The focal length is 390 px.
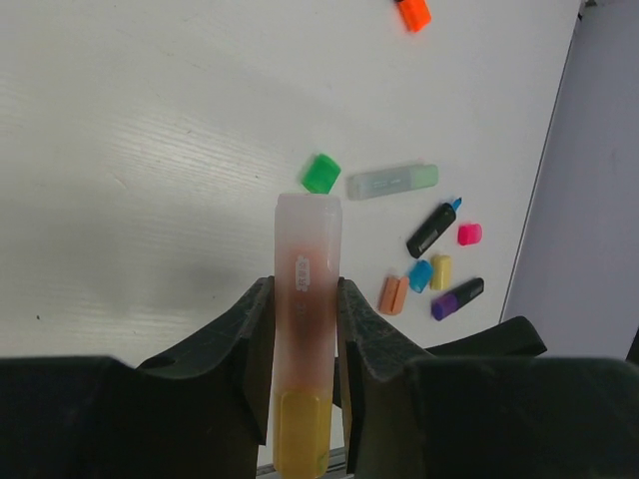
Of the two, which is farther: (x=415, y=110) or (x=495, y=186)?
(x=495, y=186)

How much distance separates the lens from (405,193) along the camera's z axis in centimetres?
41.7

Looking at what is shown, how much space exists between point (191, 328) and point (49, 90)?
17.6cm

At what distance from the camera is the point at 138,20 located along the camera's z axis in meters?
0.23

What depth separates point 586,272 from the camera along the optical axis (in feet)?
1.94

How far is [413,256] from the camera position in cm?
44.0

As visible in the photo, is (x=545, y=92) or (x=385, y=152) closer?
(x=385, y=152)

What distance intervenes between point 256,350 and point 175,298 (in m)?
0.20

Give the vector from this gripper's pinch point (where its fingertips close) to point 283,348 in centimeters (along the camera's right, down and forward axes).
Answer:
(-0.9, 2.2, -0.4)

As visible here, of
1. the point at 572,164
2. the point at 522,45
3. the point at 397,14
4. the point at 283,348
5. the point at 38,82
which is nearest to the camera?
the point at 283,348

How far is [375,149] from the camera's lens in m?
0.38

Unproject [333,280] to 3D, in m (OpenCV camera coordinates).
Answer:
(0.004, 0.013, 0.141)

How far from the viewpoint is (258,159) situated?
301mm

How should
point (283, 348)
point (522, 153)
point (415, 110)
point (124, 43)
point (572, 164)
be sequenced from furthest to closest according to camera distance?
point (572, 164) → point (522, 153) → point (415, 110) → point (124, 43) → point (283, 348)

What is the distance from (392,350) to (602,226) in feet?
2.14

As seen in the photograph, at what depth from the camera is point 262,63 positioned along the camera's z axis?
289mm

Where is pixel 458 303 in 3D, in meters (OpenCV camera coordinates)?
(0.174, 0.075, 0.498)

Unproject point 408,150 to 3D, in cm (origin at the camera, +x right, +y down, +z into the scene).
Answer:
(9.0, -9.9, 40.8)

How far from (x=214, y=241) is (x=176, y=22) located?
14.7 centimetres

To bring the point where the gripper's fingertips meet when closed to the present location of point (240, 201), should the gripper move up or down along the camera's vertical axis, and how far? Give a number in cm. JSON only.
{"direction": "up", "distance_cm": 5.0}

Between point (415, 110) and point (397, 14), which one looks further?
point (415, 110)

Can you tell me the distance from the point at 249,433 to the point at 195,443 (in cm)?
3.3

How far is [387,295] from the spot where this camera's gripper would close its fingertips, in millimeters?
280

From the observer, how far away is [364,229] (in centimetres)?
38.9

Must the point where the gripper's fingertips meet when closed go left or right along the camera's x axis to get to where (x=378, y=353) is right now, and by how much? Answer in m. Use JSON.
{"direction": "right", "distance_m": 0.017}

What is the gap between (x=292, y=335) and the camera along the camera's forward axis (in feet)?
0.47

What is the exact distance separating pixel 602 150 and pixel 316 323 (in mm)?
657
